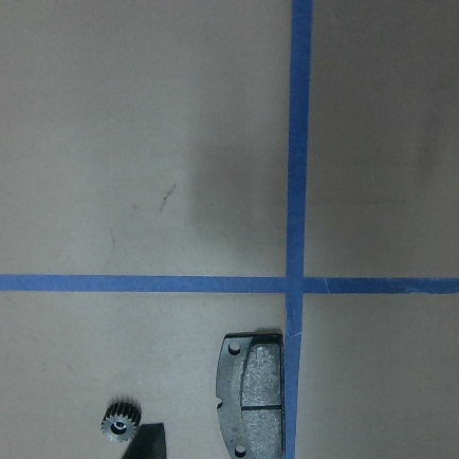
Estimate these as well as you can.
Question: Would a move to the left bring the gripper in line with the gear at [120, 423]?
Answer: yes

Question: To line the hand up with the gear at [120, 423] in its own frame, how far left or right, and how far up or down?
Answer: 109 mm to the left, 62 mm down

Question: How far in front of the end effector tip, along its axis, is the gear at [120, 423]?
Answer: 137 mm

